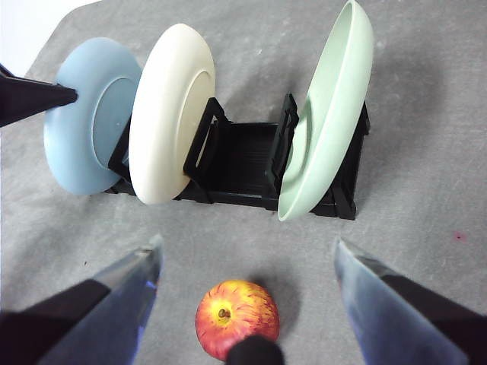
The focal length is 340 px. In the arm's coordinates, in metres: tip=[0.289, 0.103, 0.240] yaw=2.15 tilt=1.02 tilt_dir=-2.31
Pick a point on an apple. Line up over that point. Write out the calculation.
Apple: pixel (237, 309)
Going straight down, the gripper lands at: (338, 343)
Gap right in the picture ≈ -0.071 m
Gap up in the picture ≈ 0.020 m
Picture right, in the arm's axes = (cos(yaw), sin(yaw)) = (cos(2.15), sin(2.15)) = (-0.547, 0.837)
Picture up, in the arm's axes = (-sin(yaw), cos(yaw)) = (-0.837, -0.547)
Move = gap right × picture right + gap up × picture up = -0.071 × (-0.547, 0.837) + 0.020 × (-0.837, -0.547) = (0.022, -0.070) m
New position = tip + move = (0.289, 0.103) + (0.022, -0.070) = (0.311, 0.033) m
Length of the move = √(0.022² + (-0.070)²) = 0.073 m
Lined up before the move (within 0.02 m)? 0.073 ≥ 0.02, so no
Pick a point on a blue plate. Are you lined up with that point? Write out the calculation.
Blue plate: pixel (84, 129)
Going straight down, the gripper lands at: (338, 343)
Gap right in the picture ≈ -0.221 m
Gap up in the picture ≈ 0.199 m
Picture right, in the arm's axes = (cos(yaw), sin(yaw)) = (cos(2.15), sin(2.15)) = (-0.547, 0.837)
Picture up, in the arm's axes = (-sin(yaw), cos(yaw)) = (-0.837, -0.547)
Move = gap right × picture right + gap up × picture up = -0.221 × (-0.547, 0.837) + 0.199 × (-0.837, -0.547) = (-0.046, -0.294) m
New position = tip + move = (0.289, 0.103) + (-0.046, -0.294) = (0.243, -0.191) m
Length of the move = √((-0.046)² + (-0.294)²) = 0.298 m
Lined up (within 0.02 m)? 0.298 ≥ 0.02, so no
